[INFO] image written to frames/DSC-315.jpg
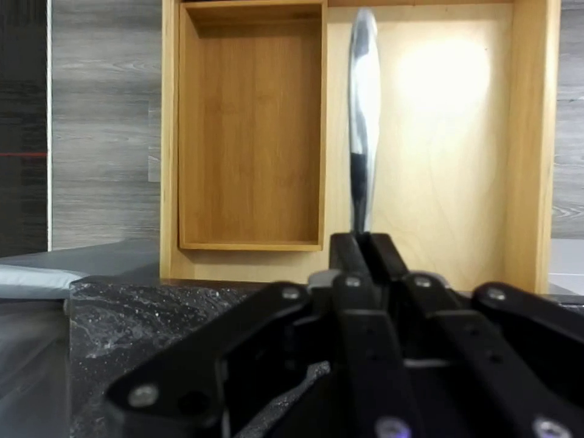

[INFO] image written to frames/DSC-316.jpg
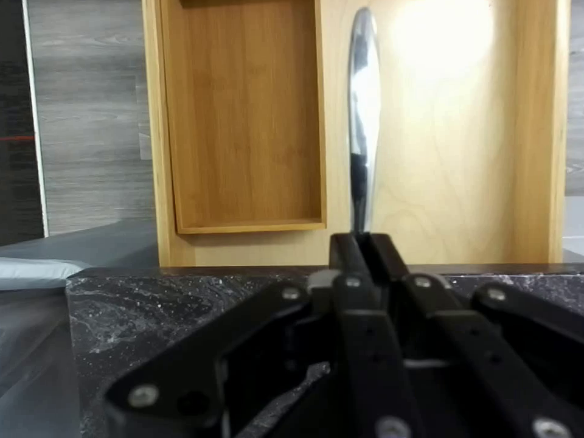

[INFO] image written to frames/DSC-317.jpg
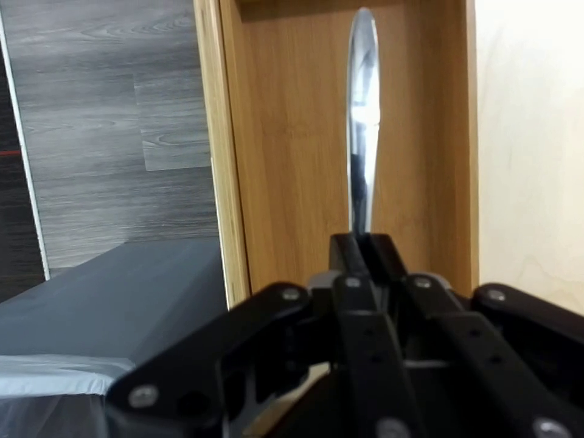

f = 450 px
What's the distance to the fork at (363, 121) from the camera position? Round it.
17 cm
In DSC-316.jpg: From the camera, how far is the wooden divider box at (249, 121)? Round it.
49 cm
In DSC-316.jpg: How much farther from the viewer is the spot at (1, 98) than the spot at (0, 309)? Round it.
43 cm
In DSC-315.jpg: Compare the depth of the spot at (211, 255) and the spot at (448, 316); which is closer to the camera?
the spot at (448, 316)
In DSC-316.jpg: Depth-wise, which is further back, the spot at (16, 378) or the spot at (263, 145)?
the spot at (16, 378)
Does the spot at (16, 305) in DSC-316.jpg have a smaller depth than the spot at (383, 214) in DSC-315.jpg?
no
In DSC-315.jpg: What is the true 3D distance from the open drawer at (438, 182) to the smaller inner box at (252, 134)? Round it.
22 cm
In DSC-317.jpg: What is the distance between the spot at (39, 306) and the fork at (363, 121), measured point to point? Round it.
66 cm
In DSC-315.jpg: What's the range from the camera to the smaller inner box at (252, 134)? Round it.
51 cm
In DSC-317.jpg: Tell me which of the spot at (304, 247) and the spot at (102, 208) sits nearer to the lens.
the spot at (304, 247)
